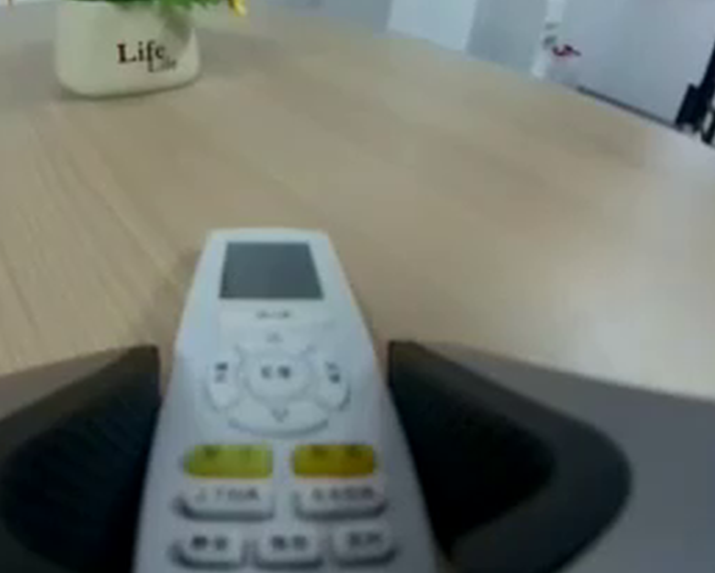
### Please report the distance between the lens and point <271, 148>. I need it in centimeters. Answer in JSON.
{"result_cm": 24.1}

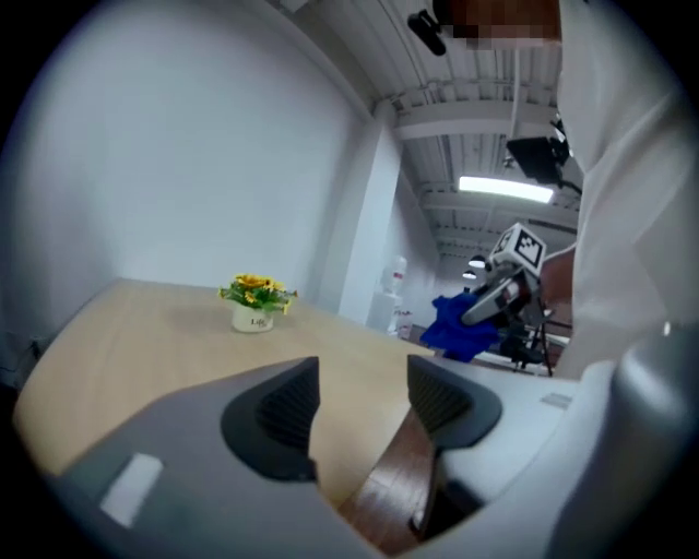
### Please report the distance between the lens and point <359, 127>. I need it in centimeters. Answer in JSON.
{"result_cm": 126.6}

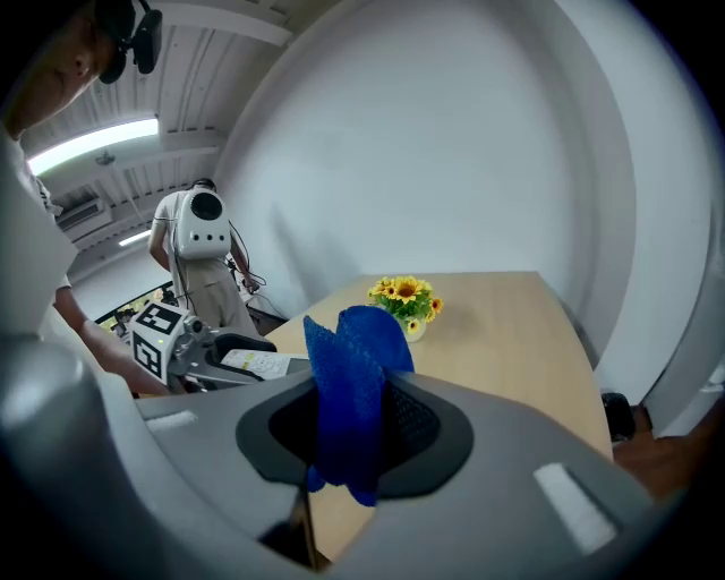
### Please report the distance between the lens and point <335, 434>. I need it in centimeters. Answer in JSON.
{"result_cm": 8.0}

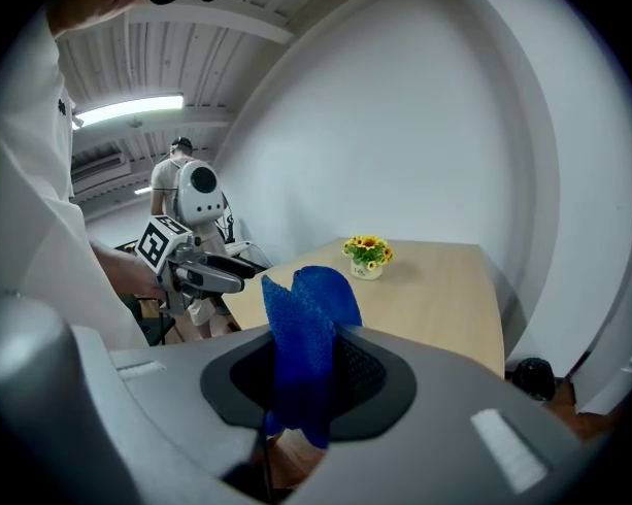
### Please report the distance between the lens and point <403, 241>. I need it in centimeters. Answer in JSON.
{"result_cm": 88.6}

